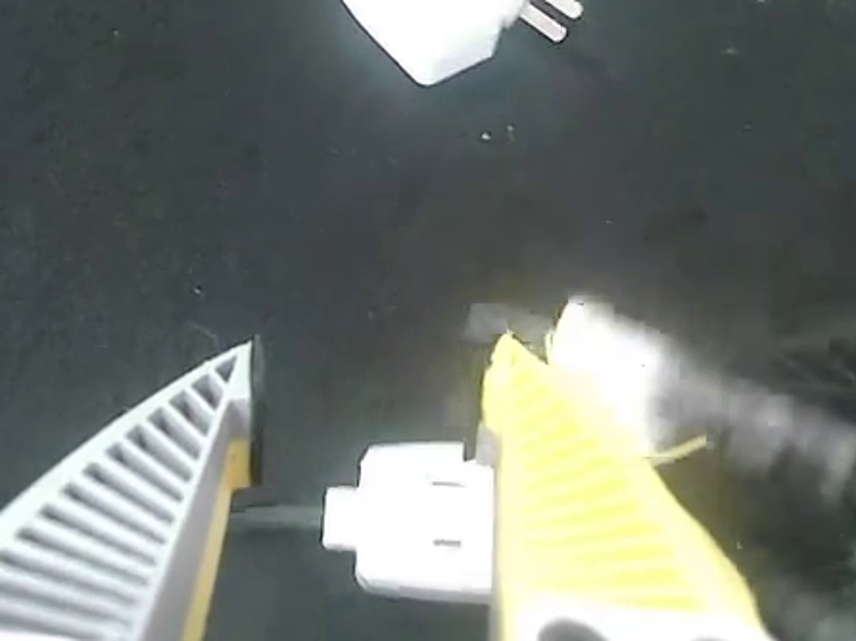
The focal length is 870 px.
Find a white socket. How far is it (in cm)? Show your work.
Position in the image: (417, 519)
Opposite edges: (405, 597), (410, 443)
Apparent span = √((410 - 405)² + (597 - 443)²) = 154 px
Real span ≈ 3.0 cm
Distance = focal length · real span / apparent span = 870 · 3.0 / 154 = 16.9 cm
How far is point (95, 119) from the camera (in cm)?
24.3
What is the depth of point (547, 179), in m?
0.249
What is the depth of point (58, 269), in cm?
21.8
